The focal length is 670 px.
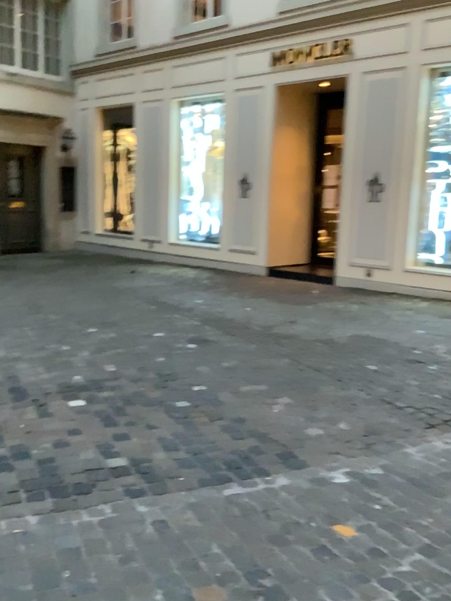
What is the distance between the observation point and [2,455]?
10.8ft

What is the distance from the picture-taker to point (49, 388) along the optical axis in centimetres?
430

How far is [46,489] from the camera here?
9.62ft

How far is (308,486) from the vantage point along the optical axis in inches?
120

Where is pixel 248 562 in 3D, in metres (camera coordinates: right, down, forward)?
(0.08, 0.93, 2.38)

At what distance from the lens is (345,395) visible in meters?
4.37

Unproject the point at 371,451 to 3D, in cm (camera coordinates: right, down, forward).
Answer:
(75, 78, 347)

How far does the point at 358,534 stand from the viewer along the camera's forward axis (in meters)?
2.60

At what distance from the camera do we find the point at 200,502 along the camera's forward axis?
2.86 metres

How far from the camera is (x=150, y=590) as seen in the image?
86.3 inches

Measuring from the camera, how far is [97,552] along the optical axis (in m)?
2.43

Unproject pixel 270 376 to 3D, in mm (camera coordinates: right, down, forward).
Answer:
(313, 534, 4701)
